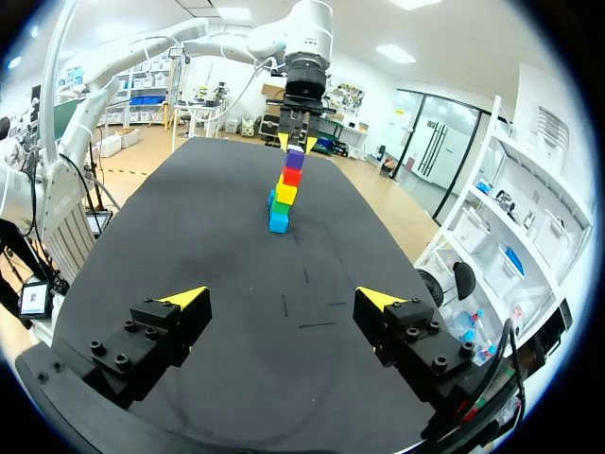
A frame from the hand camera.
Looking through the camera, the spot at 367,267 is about 37.5 cm away.
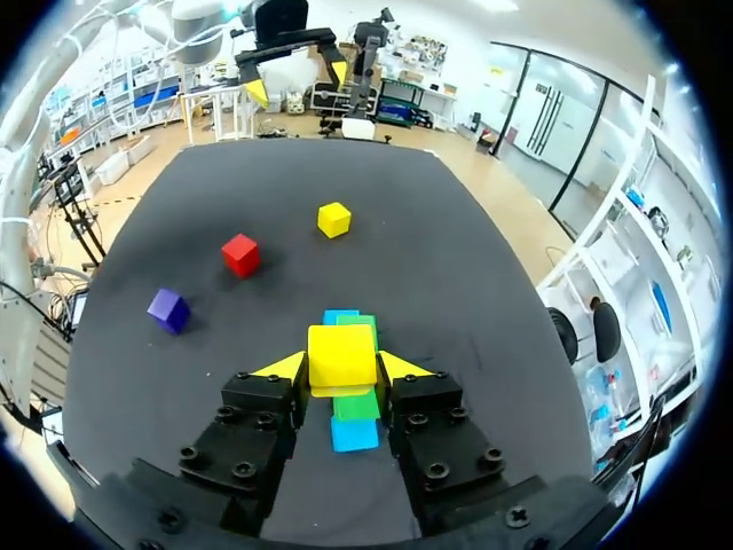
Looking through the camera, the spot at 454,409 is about 6.4 cm away.
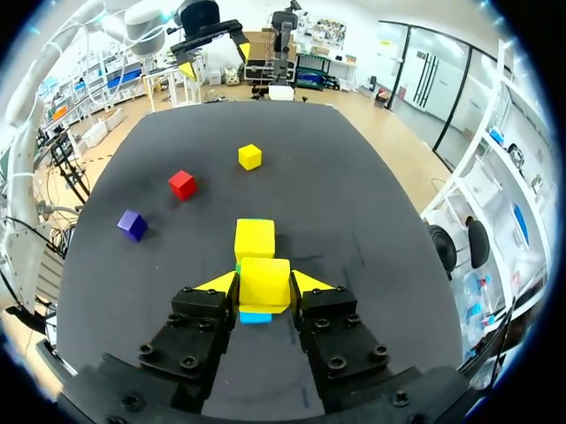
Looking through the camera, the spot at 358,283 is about 20.5 cm away.
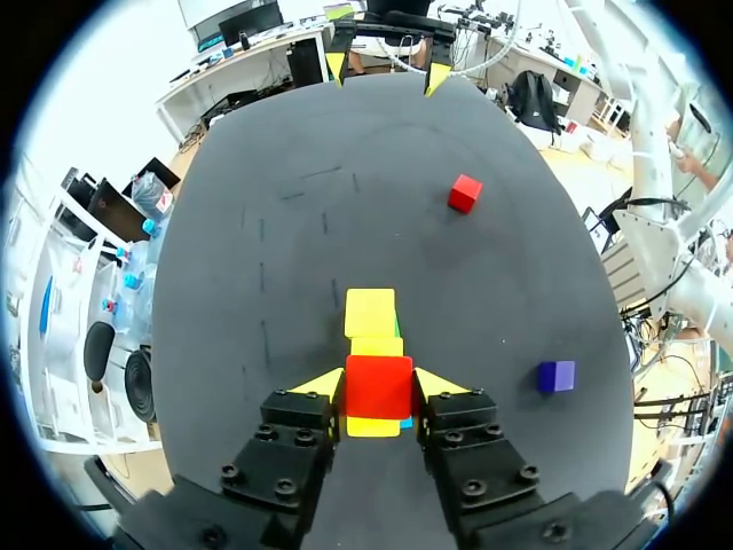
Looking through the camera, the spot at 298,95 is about 42.1 cm away.
